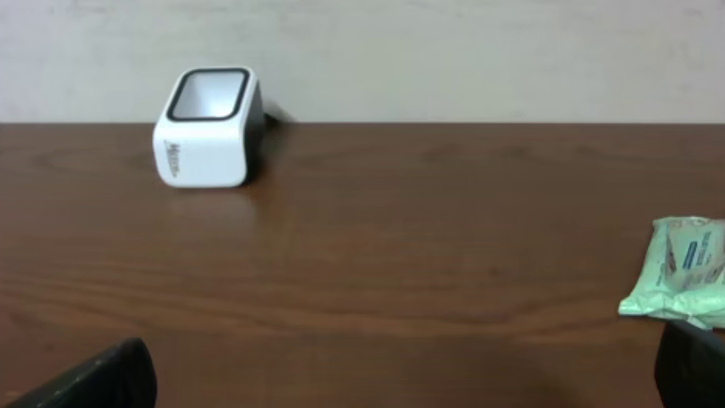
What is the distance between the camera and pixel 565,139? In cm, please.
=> 56.2 cm.
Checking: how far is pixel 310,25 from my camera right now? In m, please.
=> 0.561 m.
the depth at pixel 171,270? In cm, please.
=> 40.0 cm.
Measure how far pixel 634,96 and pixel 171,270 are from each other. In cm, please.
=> 52.7 cm.
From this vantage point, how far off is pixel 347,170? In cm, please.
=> 52.9 cm.
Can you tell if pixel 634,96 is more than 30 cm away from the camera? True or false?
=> True.
